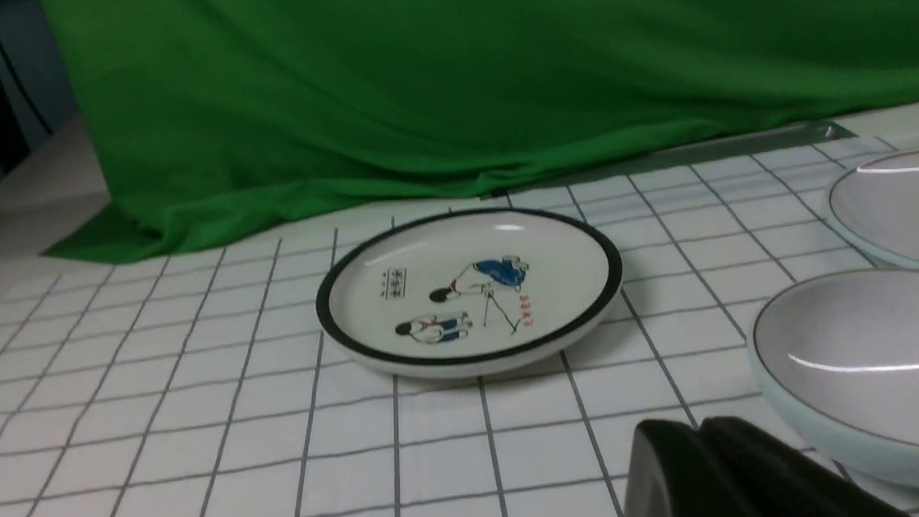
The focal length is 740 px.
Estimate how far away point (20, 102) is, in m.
1.135
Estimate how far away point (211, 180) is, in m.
0.660
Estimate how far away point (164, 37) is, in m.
0.604
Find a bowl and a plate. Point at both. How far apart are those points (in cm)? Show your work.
Bowl: pixel (836, 343), depth ≈ 37.3 cm
Plate: pixel (478, 288), depth ≈ 47.4 cm
Difference across the image ≈ 17.0 cm
Depth difference = 47.4 − 37.3 = 10.1 cm
Straight-line distance = √(difference across the image² + depth difference²) = √(17.0² + 10.1²) = 19.8 cm
